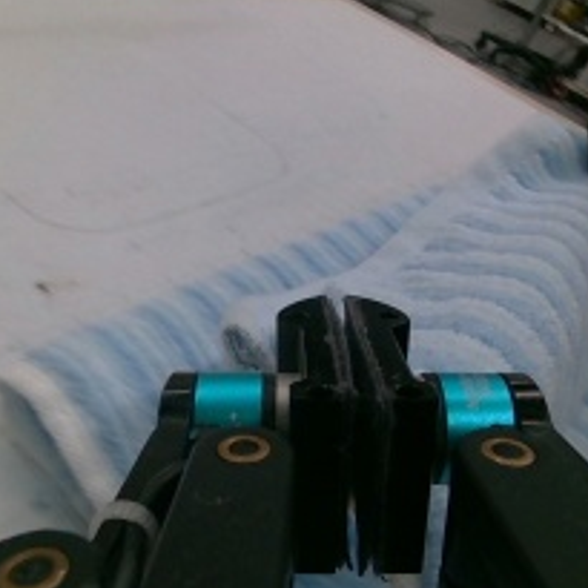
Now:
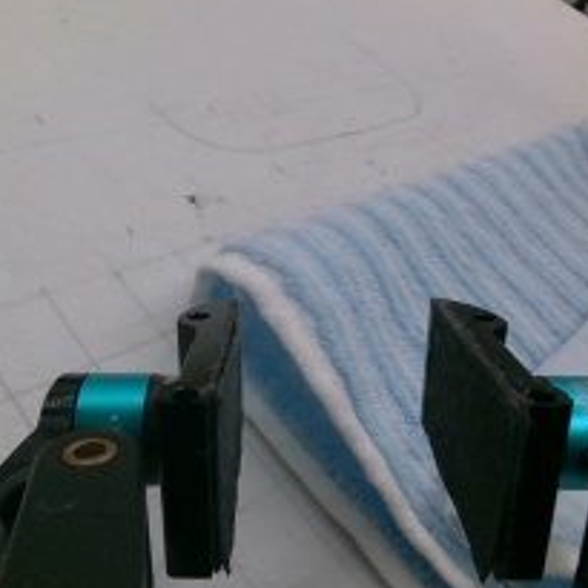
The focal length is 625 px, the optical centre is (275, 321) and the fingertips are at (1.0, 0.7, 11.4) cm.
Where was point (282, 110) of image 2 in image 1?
[143, 185]
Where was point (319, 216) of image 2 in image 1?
[150, 303]
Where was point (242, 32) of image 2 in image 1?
[107, 111]
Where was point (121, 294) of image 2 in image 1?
out of view
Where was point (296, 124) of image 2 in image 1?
[157, 198]
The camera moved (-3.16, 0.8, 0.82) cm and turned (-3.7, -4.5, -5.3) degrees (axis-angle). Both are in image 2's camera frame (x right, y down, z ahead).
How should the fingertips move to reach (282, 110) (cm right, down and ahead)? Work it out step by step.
Match in image 1: (143, 185)
Lens distortion: small
Without the rotation = (143, 185) rotated by (3.7, 4.5, 5.3) degrees = (207, 135)
Parallax in x = 207 − 282 = -75 px
Pixels from centre = 207 − 275 = -68 px
Depth = (focal length × move right − pixels from centre × move ahead) / parallax = (625 × (-3.16) − (-68) × 0.82) / (-75) = (-1975 − (-55.76)) / (-75) = -1919.24 / (-75) = 25.6 cm
Right of the camera = (x − centre x) × depth / focal length = (282 − 275) × 25.6 / 625 = 0.3 cm
Down from the camera = (y − centre y) × depth / focal length = (110 − 321) × 25.6 / 625 = -8.6 cm
From the fingertips = (right, down, depth) − fingertips = (0.3, -8.6, 25.6) − (1.0, 0.7, 11.4) = (-0.7, -9.3, 14.2) cm
Between the fingers? no
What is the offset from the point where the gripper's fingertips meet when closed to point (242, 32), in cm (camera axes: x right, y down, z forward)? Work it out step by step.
Match in image 1: (107, 111)
Lens distortion: small
Without the rotation = (107, 111) rotated by (3.7, 4.5, 5.3) degrees = (177, 56)
Parallax in x = 177 − 242 = -65 px
Pixels from centre = 177 − 275 = -98 px
Depth = (focal length × move right − pixels from centre × move ahead) / parallax = (625 × (-3.16) − (-98) × 0.82) / (-65) = (-1975 − (-80.36)) / (-65) = -1894.64 / (-65) = 29.1 cm
Right of the camera = (x − centre x) × depth / focal length = (242 − 275) × 29.1 / 625 = -1.5 cm
Down from the camera = (y − centre y) × depth / focal length = (32 − 321) × 29.1 / 625 = -13.5 cm
From the fingertips = (right, down, depth) − fingertips = (-1.5, -13.5, 29.1) − (1.0, 0.7, 11.4) = (-2.5, -14.2, 17.7) cm
Between the fingers? no
